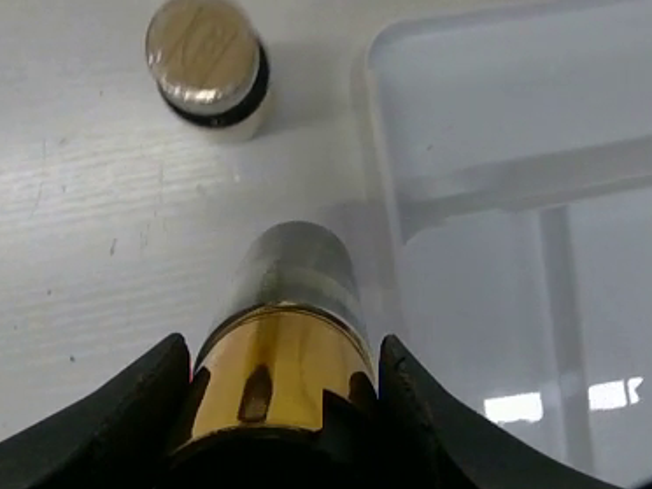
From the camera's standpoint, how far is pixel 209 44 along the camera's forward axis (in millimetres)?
172

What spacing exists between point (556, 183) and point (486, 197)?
3.6 cm

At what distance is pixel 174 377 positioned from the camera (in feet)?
0.408

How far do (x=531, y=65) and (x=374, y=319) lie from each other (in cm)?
14.4

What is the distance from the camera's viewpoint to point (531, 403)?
352 mm

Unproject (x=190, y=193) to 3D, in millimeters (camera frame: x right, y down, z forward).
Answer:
(-64, -24, 325)

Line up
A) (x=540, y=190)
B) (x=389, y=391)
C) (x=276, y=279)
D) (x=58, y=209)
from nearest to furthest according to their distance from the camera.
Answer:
(x=389, y=391)
(x=276, y=279)
(x=58, y=209)
(x=540, y=190)

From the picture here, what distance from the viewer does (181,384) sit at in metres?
0.129

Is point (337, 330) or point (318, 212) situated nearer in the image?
point (337, 330)

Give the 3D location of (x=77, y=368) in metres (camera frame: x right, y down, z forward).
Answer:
(-0.120, 0.061, 0.329)

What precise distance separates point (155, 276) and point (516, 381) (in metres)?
0.188

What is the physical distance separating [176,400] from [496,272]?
246 mm

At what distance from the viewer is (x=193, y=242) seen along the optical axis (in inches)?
12.91

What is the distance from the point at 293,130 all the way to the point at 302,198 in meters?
0.032

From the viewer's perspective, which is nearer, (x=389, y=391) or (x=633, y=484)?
(x=389, y=391)

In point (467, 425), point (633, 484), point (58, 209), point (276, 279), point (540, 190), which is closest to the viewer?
point (467, 425)

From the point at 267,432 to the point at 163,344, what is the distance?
49 millimetres

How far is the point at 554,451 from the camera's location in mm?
356

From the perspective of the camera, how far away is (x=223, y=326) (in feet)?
0.453

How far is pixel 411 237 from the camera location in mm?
336

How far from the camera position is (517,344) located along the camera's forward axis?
0.348 meters

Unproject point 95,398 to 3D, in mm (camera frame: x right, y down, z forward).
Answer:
(-35, 23, 102)

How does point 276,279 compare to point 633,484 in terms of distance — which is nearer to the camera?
point 276,279
